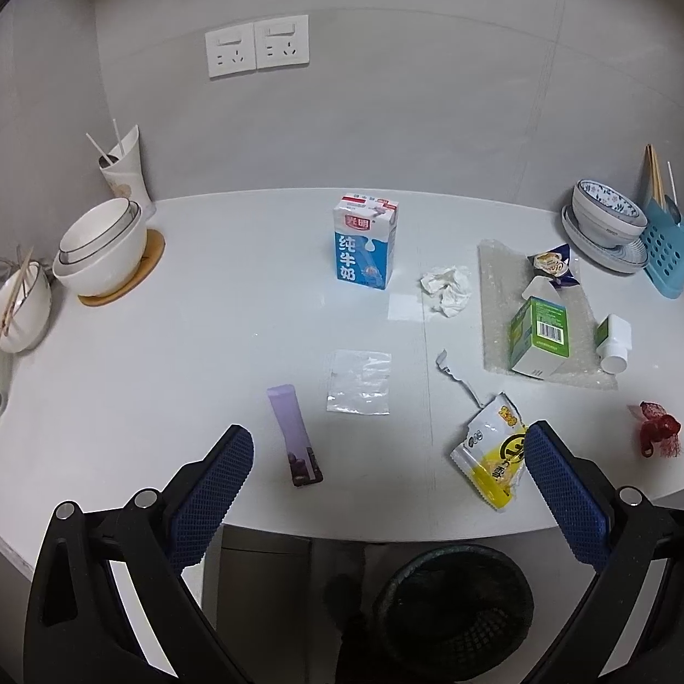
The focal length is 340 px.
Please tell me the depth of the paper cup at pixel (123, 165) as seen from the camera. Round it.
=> Somewhere near 40 centimetres.
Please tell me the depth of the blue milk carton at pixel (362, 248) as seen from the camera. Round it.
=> Somewhere near 37 centimetres.
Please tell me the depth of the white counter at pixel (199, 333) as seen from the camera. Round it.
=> Somewhere near 36 centimetres.
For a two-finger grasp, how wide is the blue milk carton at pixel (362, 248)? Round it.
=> Approximately 7 centimetres.
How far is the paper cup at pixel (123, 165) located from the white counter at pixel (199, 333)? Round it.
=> My estimate is 39 centimetres.
